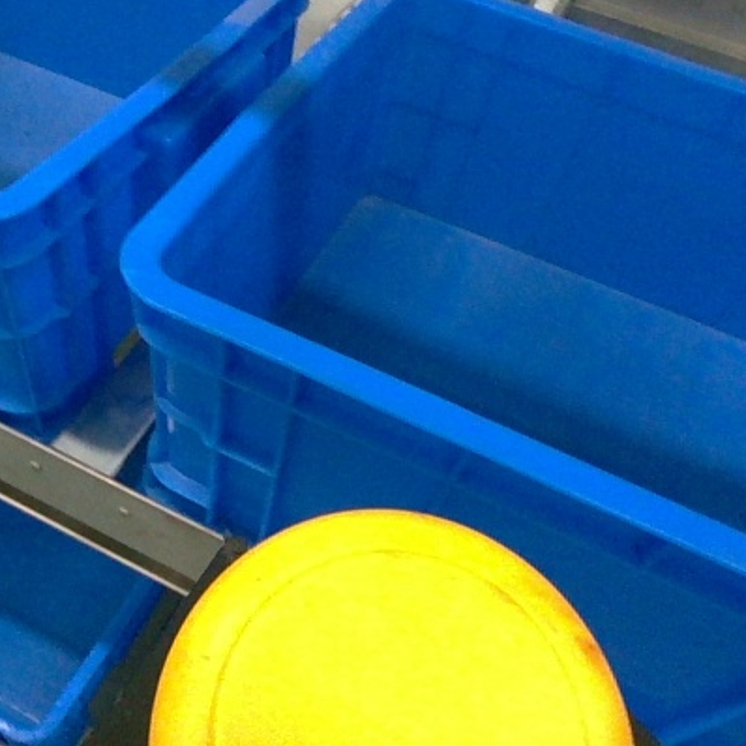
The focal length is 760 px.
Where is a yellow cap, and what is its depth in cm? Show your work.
Location: (394, 677)
Edge pixels: (162, 672), (611, 672)
Apparent size = 611 - 162 = 449 px
True size ≈ 3.9 cm
Distance from the camera = focal length · true size / apparent size = 760 · 3.9 / 449 = 6.6 cm
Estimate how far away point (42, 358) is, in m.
0.376
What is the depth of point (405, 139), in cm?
53.1
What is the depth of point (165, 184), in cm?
38.8
